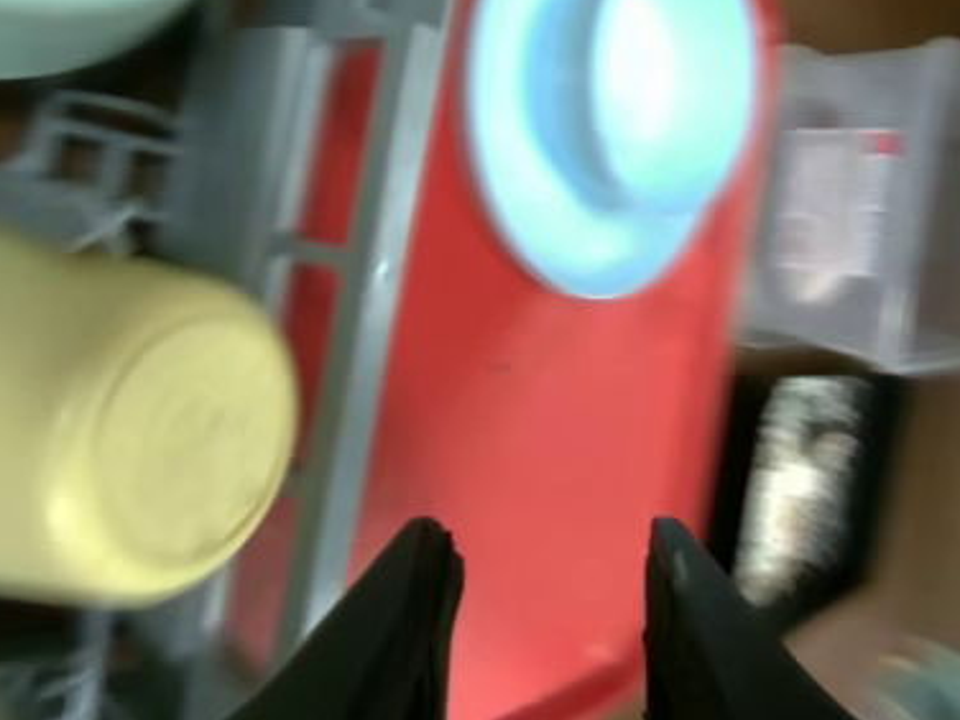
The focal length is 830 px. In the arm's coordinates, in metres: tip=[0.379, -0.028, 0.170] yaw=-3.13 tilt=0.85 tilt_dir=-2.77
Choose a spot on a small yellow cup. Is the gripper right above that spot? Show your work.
Small yellow cup: at (16, 402)
Spot straight below the gripper: (213, 387)
Error right in the picture ≈ -0.030 m
Error up in the picture ≈ 0.003 m
Picture right, in the arm's axes = (cos(yaw), sin(yaw)) = (cos(-3.13), sin(-3.13)) = (-1.000, -0.012)
Picture up, in the arm's axes = (-sin(yaw), cos(yaw)) = (0.012, -1.000)
Move = error right × picture right + error up × picture up = -0.030 × (-1.000, -0.012) + 0.003 × (0.012, -1.000) = (0.030, -0.003) m
New position = tip + move = (0.379, -0.028) + (0.030, -0.003) = (0.409, -0.031) m
Distance to move = √(0.030² + (-0.003)²) = 0.030 m
Lined up (within 0.02 m)? 0.030 ≥ 0.02, so no
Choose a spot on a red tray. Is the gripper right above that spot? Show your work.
Red tray: at (547, 440)
Spot straight below the gripper: (213, 387)
Error right in the picture ≈ 0.207 m
Error up in the picture ≈ -0.103 m
Picture right, in the arm's axes = (cos(yaw), sin(yaw)) = (cos(-3.13), sin(-3.13)) = (-1.000, -0.012)
Picture up, in the arm's axes = (-sin(yaw), cos(yaw)) = (0.012, -1.000)
Move = error right × picture right + error up × picture up = 0.207 × (-1.000, -0.012) + (-0.103) × (0.012, -1.000) = (-0.208, 0.101) m
New position = tip + move = (0.379, -0.028) + (-0.208, 0.101) = (0.171, 0.073) m
Distance to move = √((-0.208)² + 0.101²) = 0.231 m
Lined up (within 0.02 m)? 0.231 ≥ 0.02, so no
